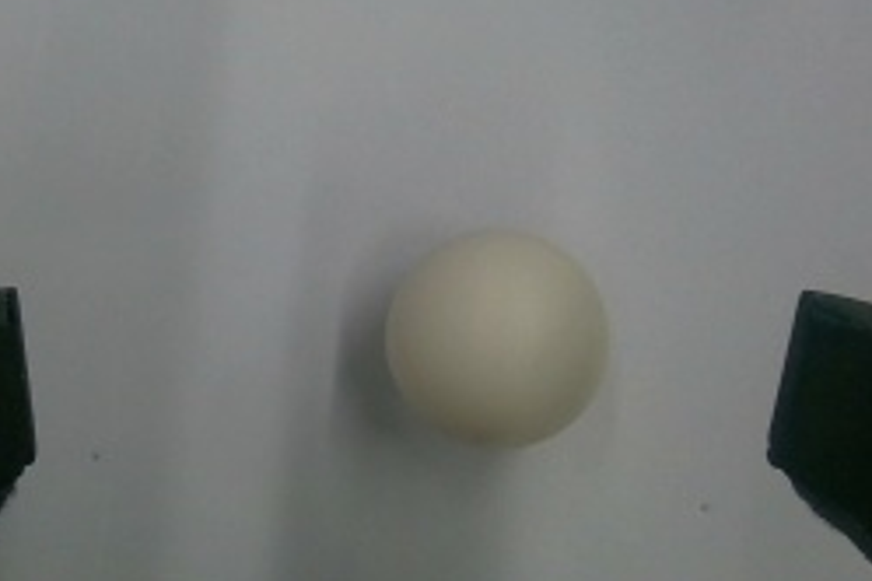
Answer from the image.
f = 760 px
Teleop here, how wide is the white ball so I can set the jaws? 38 mm
